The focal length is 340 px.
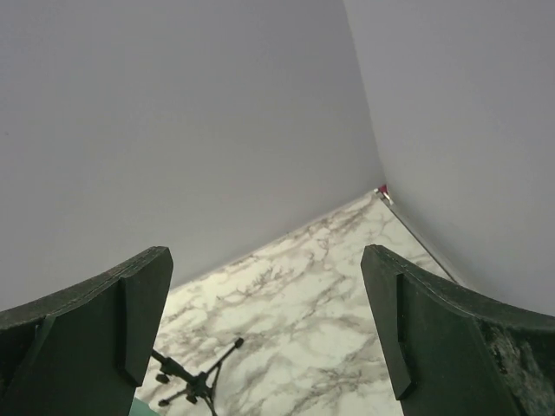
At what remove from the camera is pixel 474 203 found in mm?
517

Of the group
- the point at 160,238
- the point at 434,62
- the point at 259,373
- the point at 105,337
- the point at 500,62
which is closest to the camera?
the point at 105,337

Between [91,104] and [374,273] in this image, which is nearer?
[374,273]

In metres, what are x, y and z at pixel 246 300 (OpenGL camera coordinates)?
(-0.075, -0.204, -0.770)

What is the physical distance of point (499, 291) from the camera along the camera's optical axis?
563 mm

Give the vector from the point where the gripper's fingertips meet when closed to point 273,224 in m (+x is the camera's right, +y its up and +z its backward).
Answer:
(-0.009, -0.016, -0.703)

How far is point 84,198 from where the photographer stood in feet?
2.218

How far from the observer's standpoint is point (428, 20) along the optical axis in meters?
0.422

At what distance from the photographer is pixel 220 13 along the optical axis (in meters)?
0.556

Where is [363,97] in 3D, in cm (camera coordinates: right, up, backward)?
(17.7, 23.7, -71.7)

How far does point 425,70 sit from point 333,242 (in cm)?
43.0

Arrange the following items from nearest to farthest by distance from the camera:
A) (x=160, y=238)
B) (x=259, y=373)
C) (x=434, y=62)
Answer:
(x=434, y=62) < (x=259, y=373) < (x=160, y=238)

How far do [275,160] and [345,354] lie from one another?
412 millimetres

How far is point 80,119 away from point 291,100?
0.388m

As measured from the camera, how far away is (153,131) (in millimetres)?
637

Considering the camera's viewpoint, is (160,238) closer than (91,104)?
No

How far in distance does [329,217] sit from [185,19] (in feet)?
1.748

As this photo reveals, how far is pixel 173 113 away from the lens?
2.058 ft

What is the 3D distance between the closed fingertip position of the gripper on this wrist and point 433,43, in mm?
422

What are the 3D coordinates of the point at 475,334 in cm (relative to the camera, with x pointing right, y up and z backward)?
(3.8, -2.4, -6.5)

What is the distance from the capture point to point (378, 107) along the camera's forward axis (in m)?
0.690

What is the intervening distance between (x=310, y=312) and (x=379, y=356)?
16.1 centimetres

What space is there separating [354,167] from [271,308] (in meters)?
0.380

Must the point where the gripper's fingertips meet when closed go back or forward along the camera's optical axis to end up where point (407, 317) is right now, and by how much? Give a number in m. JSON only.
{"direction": "back", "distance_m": 0.050}

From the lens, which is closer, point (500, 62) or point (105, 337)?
point (105, 337)

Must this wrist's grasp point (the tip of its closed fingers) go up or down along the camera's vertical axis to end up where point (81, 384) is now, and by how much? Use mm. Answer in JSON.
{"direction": "down", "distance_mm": 23}

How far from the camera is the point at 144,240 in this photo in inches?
30.52
